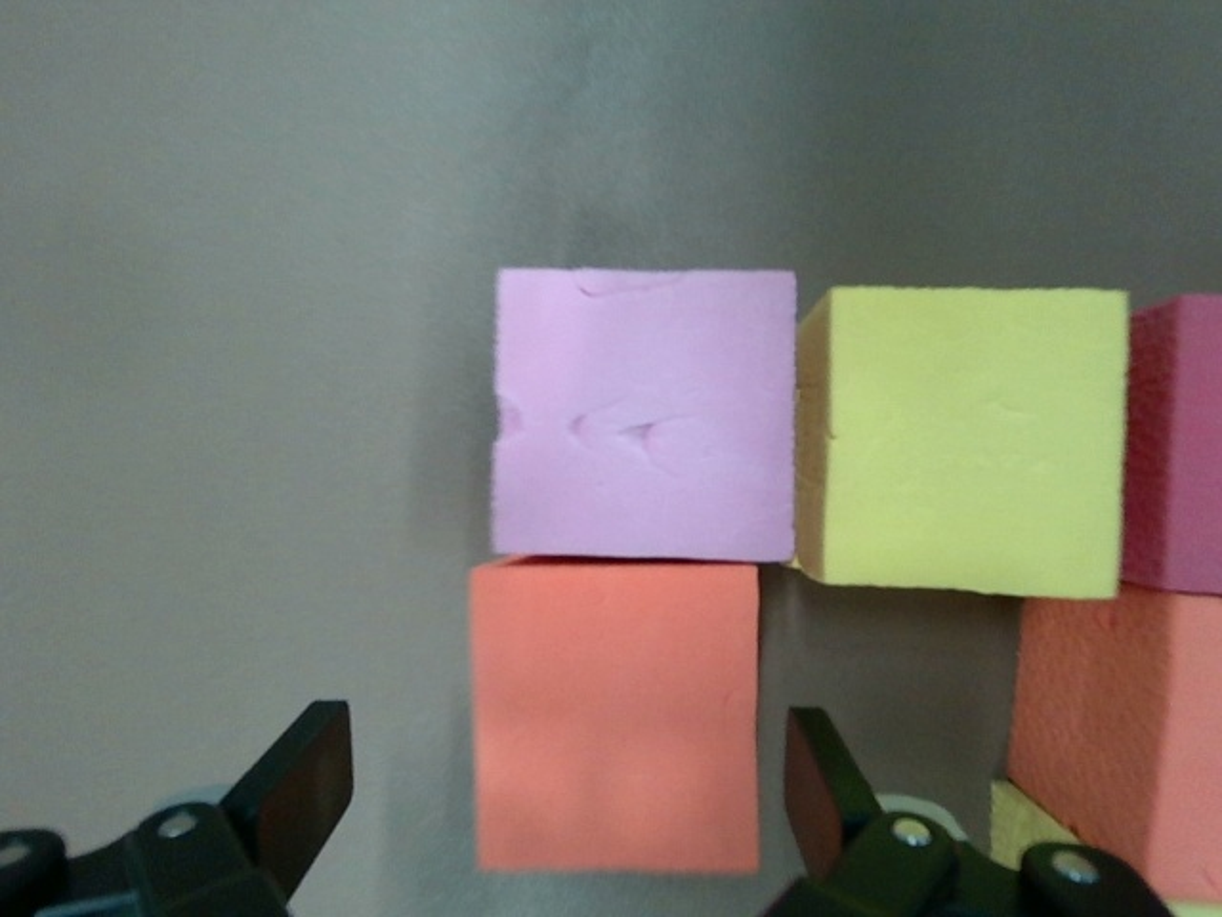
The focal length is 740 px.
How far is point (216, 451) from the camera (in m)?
0.22
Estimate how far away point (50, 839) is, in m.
0.10
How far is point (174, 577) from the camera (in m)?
0.22
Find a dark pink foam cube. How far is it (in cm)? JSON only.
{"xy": [1177, 444], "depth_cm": 14.5}
